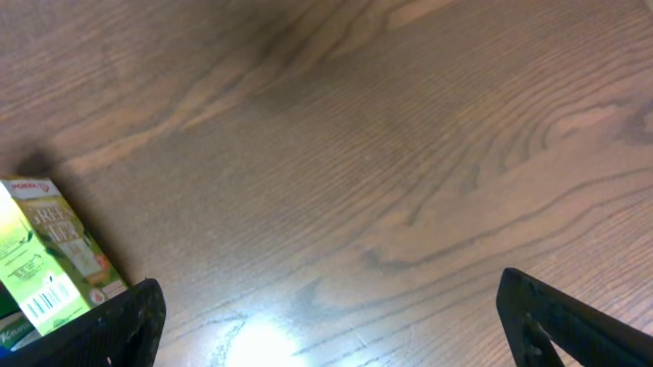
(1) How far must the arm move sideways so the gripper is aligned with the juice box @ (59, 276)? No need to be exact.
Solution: left 7in
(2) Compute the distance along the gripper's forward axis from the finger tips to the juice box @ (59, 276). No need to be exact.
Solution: roughly 4in
